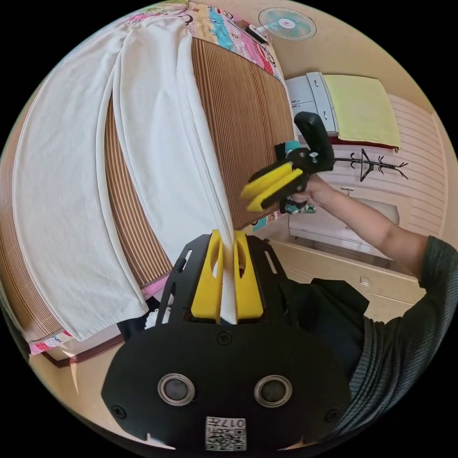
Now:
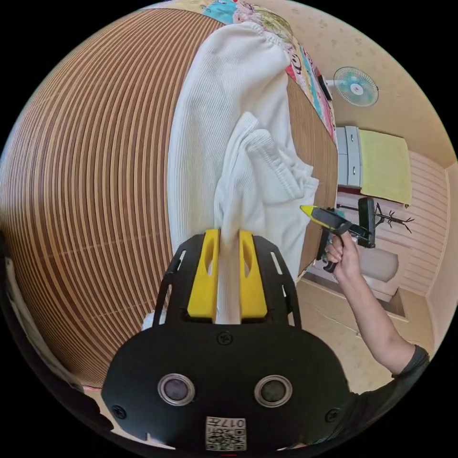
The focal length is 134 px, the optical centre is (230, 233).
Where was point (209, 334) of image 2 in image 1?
on the gripper
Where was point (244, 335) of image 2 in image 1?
on the gripper
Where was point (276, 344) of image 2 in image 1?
on the gripper
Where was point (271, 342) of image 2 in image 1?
on the gripper
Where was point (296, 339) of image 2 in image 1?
on the gripper
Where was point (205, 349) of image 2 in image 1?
on the gripper
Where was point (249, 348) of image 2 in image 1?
on the gripper
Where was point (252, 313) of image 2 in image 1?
on the gripper
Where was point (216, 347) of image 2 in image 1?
on the gripper
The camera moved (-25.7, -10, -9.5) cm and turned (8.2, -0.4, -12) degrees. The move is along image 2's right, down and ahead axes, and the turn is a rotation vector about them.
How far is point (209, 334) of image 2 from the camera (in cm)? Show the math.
Match in image 1: it moves with the camera, so can't triangulate
Depth: about 4.7 cm
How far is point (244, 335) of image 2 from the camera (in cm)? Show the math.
Match in image 1: it moves with the camera, so can't triangulate
Depth: about 4.7 cm
